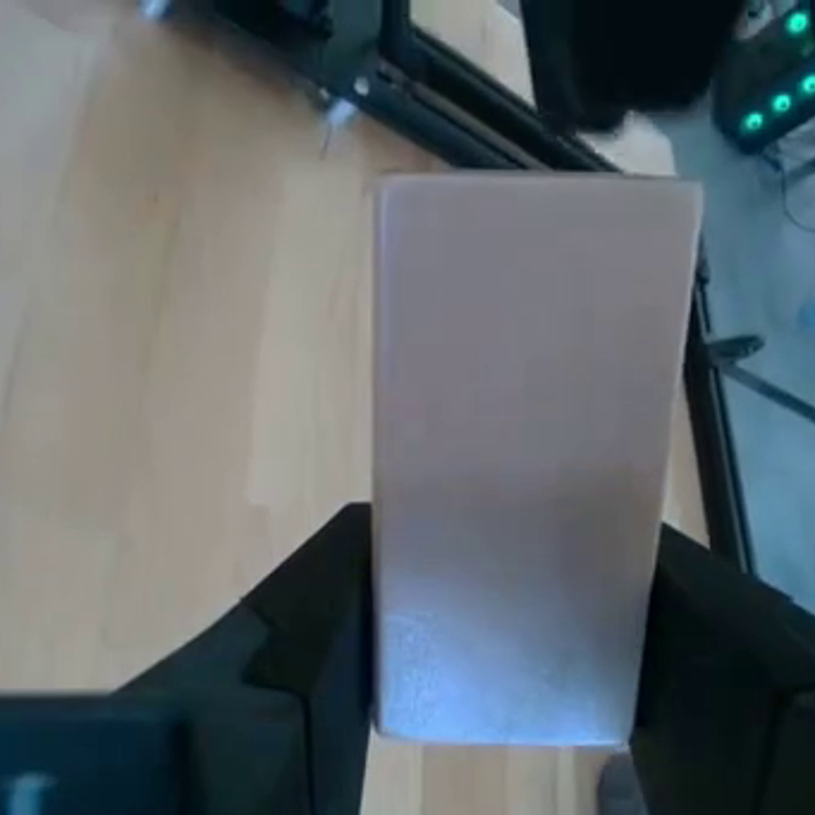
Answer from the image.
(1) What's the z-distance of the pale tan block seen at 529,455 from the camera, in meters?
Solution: Depth: 0.074 meters.
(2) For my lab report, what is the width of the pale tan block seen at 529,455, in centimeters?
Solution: About 2.8 centimeters across.
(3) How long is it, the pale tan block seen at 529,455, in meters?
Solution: 0.059 meters end to end.
